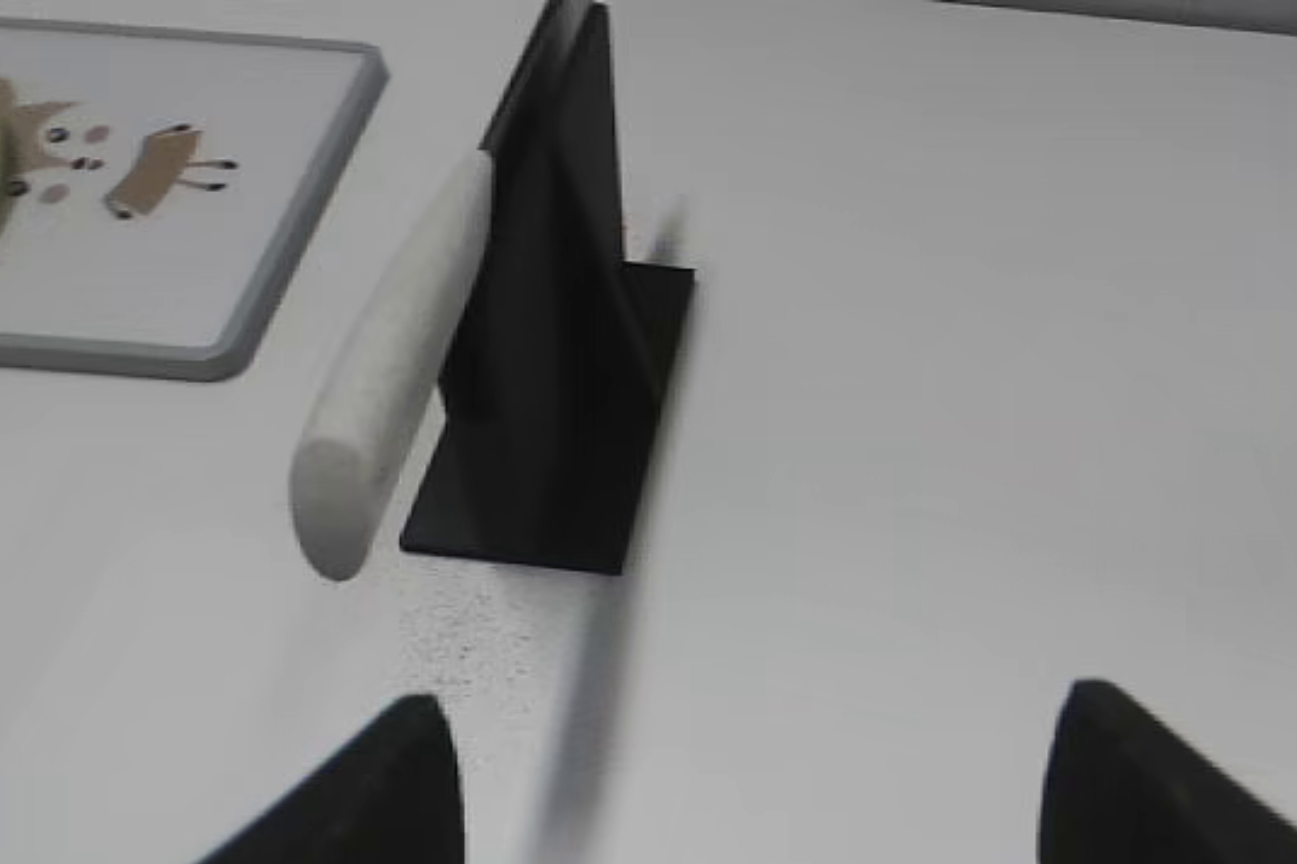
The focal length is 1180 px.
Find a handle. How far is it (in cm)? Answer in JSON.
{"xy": [393, 364], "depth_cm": 26.7}
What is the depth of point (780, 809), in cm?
36.4
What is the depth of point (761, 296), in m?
0.499
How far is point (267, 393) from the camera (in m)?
0.461
